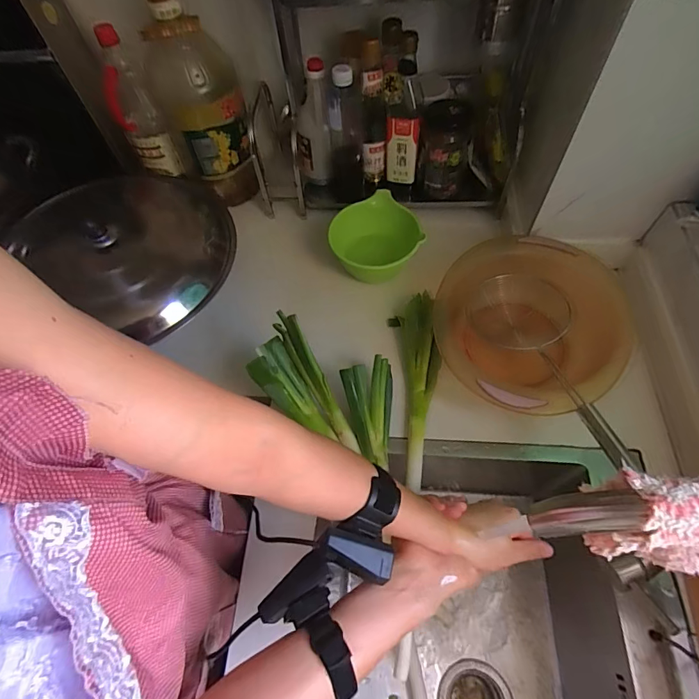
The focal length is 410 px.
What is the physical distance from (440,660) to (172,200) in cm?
88.7

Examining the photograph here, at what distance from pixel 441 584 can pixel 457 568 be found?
0.03m

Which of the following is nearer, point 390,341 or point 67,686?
point 67,686

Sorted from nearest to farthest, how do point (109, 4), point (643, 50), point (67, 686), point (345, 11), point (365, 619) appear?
point (67, 686)
point (365, 619)
point (643, 50)
point (345, 11)
point (109, 4)

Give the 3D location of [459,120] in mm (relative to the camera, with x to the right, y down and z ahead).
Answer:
(185, -385, 682)

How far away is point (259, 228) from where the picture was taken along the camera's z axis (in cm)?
83.4

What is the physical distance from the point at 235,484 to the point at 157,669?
13.0 centimetres

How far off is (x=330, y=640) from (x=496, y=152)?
0.75 metres

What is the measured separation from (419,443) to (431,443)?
0.02 metres

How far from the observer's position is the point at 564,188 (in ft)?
2.02

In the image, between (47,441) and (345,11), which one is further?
(345,11)

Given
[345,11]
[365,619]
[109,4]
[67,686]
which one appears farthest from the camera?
[109,4]

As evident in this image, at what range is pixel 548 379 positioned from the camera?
61.8 cm

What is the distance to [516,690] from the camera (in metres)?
0.62

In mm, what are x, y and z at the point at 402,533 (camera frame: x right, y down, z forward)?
(55, 188, 415)

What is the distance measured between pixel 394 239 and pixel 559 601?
2.305 feet

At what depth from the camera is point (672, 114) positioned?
509 millimetres

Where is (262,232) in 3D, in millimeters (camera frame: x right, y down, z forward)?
(-178, -240, 832)

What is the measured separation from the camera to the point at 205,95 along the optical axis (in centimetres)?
67.3

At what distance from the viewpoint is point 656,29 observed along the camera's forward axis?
0.43 meters

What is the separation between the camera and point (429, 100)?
713 mm

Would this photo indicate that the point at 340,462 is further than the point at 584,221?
No

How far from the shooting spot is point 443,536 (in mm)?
423
